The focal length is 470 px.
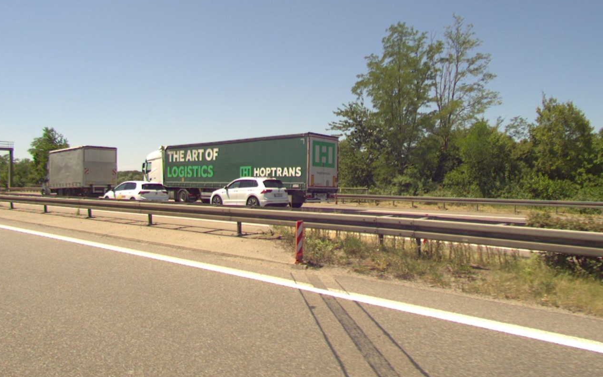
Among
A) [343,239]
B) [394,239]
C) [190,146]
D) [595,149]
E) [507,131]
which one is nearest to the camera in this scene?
[394,239]

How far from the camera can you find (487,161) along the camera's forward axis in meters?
28.7

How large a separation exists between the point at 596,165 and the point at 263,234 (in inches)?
911

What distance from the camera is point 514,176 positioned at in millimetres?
28608

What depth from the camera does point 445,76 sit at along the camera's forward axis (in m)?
35.2

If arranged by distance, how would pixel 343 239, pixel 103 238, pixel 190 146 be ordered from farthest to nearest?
1. pixel 190 146
2. pixel 103 238
3. pixel 343 239

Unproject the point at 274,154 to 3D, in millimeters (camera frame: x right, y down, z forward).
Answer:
(-1514, -1850, 26206)

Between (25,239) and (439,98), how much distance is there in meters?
30.1

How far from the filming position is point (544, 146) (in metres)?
28.6

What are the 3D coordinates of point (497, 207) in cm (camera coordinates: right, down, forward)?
(1130, 106, 2713)

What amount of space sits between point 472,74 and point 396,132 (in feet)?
27.0

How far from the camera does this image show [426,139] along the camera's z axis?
114ft

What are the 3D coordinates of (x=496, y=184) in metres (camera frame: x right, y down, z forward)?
(11.75, -0.25, 28.26)

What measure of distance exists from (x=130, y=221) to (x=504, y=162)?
2389cm

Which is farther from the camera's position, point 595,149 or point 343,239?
point 595,149

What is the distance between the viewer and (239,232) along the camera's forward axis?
12.0 m

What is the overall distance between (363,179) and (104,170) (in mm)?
18377

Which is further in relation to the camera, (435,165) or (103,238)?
(435,165)

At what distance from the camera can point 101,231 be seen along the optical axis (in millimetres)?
12759

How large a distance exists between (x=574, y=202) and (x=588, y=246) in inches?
745

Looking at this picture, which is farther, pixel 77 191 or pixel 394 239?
pixel 77 191

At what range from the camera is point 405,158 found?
1378 inches

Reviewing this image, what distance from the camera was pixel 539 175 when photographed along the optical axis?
2753 centimetres
